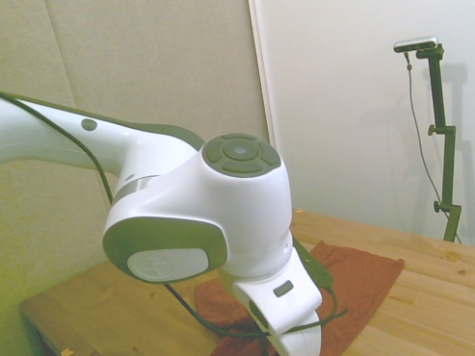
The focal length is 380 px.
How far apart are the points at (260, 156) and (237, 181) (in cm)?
3.4
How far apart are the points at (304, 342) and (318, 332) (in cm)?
1.8
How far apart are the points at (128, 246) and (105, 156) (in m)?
0.130
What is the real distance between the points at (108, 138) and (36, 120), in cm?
6.5
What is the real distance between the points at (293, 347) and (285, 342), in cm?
1.2
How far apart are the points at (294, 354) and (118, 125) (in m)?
0.309
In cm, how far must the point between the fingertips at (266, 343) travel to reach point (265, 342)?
3.5
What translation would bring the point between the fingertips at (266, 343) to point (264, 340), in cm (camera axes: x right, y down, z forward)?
0.0, -2.3, -3.9
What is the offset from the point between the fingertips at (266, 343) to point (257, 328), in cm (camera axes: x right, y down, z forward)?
-0.9, -3.8, -3.8
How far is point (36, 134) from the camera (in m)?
0.368
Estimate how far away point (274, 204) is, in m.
0.348
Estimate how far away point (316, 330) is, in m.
0.409
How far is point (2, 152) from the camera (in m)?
0.352
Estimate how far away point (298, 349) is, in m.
0.399
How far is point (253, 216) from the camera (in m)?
0.343
